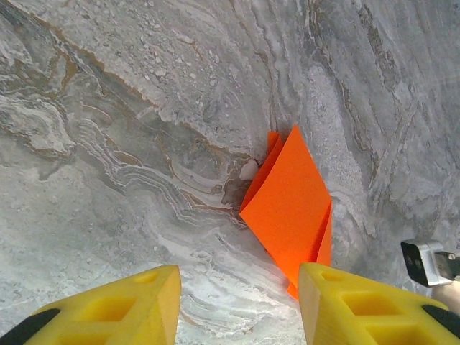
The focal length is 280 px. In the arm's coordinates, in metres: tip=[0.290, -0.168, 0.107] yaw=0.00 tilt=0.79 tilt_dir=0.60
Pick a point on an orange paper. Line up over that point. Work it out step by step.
Orange paper: at (291, 202)
Spot straight below the gripper: (135, 229)
Error right in the picture: about 0.128 m
Error up in the picture: about 0.005 m
Picture right, in the arm's axes = (cos(yaw), sin(yaw)) = (cos(0.00), sin(0.00)) = (1.000, 0.000)
Picture up, in the arm's axes = (-sin(yaw), cos(yaw)) = (0.000, 1.000)
Move = error right * picture right + error up * picture up = 0.128 * (1.000, 0.000) + 0.005 * (0.000, 1.000) = (0.128, 0.005) m
Goal = tip + move = (0.290, -0.168) + (0.128, 0.005) = (0.418, -0.163) m
Distance to move = sqrt(0.128^2 + 0.005^2) = 0.128 m
Lined up to begin with (within 0.02 m)? 0.128 >= 0.02, so no
